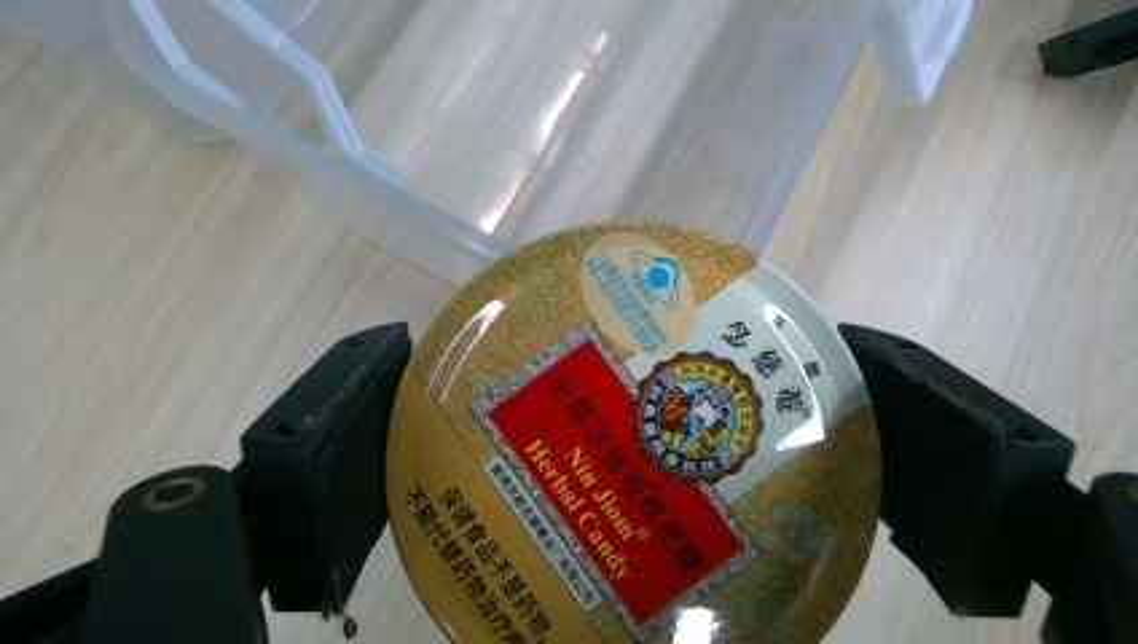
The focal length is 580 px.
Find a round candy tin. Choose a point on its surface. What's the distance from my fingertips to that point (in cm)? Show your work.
Where the fingertips would meet: at (618, 361), depth ≈ 11.4 cm
Round candy tin: at (634, 460), depth ≈ 7.5 cm
Forward = object depth - fingertip depth = 7.5 - 11.4 = -3.9 cm
Right of the fingertips ≈ -0.1 cm
Down from the fingertips ≈ 1.0 cm
Straight-line distance = √(forward² + right² + down²) = √((-3.9)² + (-0.1)² + 1.0²) = 4.0 cm
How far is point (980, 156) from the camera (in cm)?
25.1
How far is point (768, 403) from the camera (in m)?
0.08
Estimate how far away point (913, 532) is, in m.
0.08
